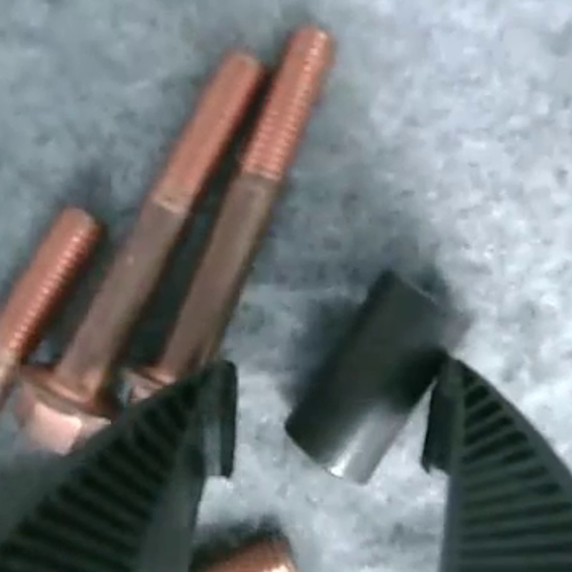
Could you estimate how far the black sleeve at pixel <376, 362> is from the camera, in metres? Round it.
0.12
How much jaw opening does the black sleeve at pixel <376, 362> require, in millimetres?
17
